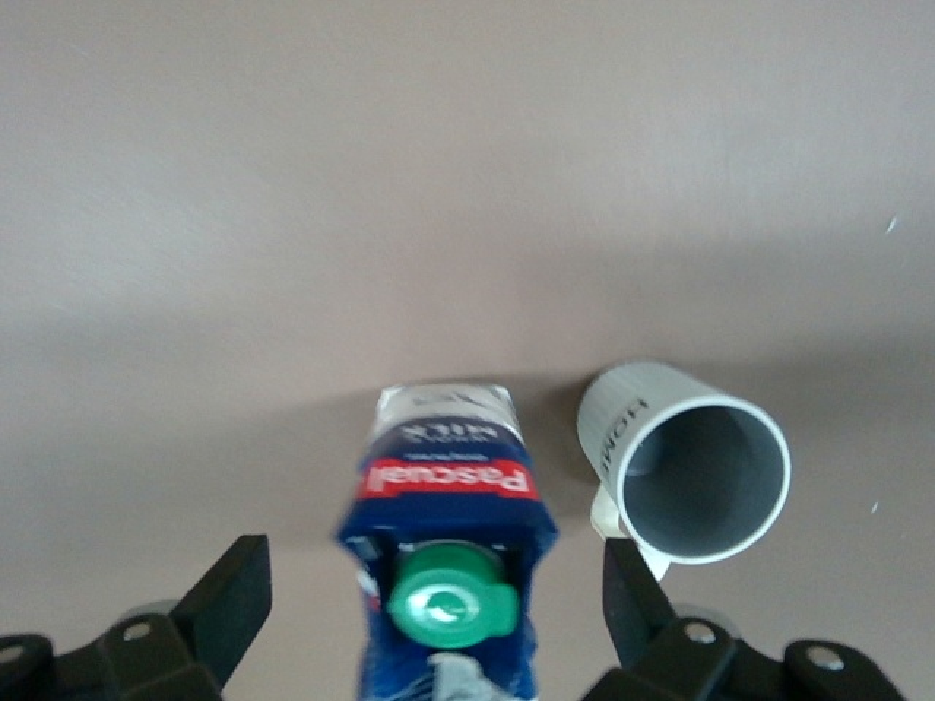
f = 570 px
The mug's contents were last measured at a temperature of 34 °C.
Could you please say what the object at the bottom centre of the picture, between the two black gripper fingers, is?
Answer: A Pascual milk carton
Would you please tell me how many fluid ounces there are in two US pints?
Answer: There are 32 US fluid ounces in two US pints.
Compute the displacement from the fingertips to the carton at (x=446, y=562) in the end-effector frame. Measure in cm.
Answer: 0.3 cm right; 0.6 cm up; 0.7 cm back.
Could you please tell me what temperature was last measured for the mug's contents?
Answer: 34 °C
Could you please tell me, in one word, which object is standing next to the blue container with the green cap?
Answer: Mug
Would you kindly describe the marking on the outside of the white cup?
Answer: Dark printed capital letters
